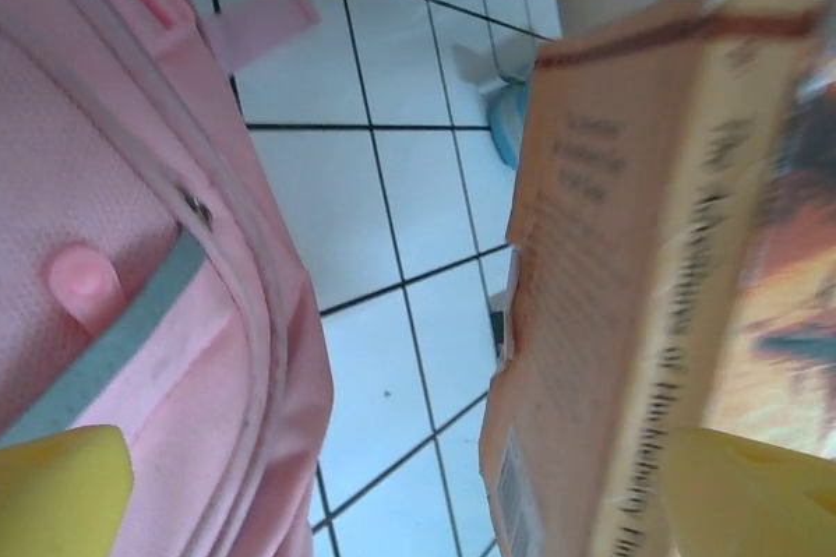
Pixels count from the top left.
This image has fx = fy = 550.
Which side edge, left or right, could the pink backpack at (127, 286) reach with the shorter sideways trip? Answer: Left.
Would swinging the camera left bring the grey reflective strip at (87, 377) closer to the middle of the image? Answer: Yes.
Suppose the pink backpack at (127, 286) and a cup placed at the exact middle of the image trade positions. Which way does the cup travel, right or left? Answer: Left.
